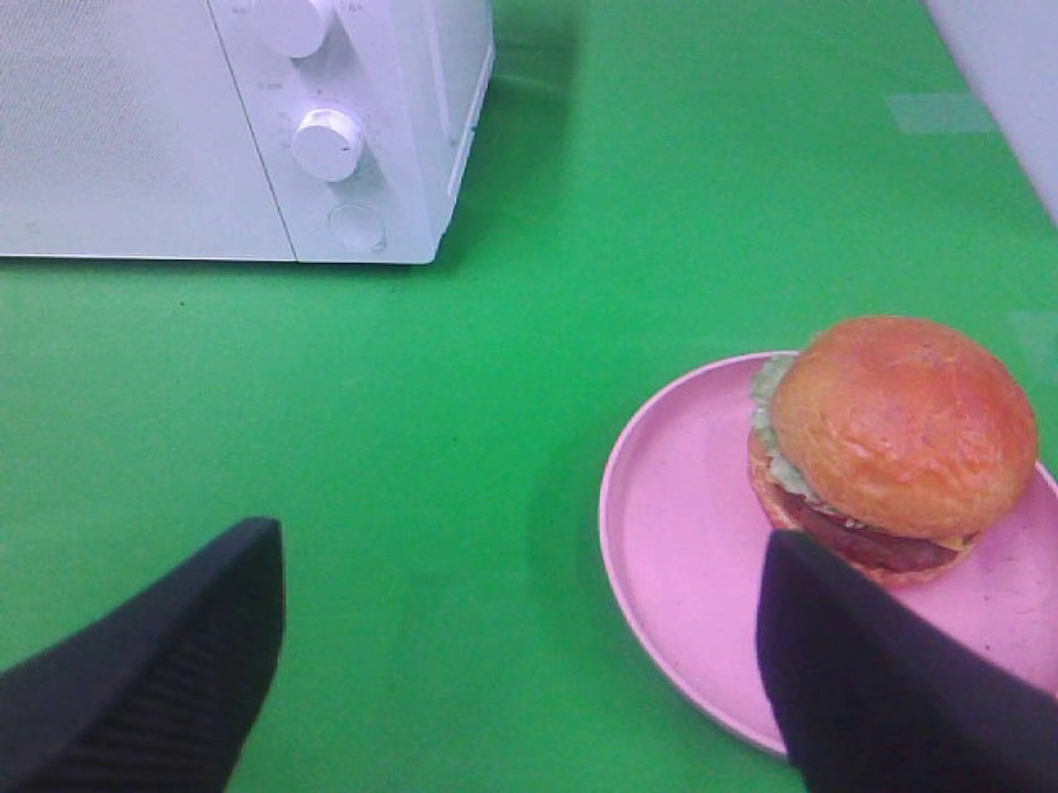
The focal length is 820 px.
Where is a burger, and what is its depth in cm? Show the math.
Pixel: (895, 438)
Edge pixels: (760, 371), (1011, 508)
Apparent size = sqrt((1011 - 760)^2 + (508 - 371)^2) = 286 px
Real size: about 12.0 cm
Depth = focal length * real size / apparent size = 820 * 12.0 / 286 = 34.4 cm
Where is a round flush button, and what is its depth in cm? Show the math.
Pixel: (357, 223)
Edge pixels: (331, 227), (384, 227)
Apparent size = 384 - 331 = 53 px
Real size: about 3.3 cm
Depth = focal length * real size / apparent size = 820 * 3.3 / 53 = 51.1 cm
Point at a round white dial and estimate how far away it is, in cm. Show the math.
Pixel: (328, 139)
Edge pixels: (312, 175), (343, 113)
Apparent size = sqrt((343 - 312)^2 + (175 - 113)^2) = 69 px
Real size: about 3.9 cm
Depth = focal length * real size / apparent size = 820 * 3.9 / 69 = 46.3 cm
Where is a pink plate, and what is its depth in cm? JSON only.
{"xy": [685, 527], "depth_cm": 40.2}
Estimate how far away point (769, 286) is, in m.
0.529
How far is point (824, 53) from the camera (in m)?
0.721
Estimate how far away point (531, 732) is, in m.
0.350
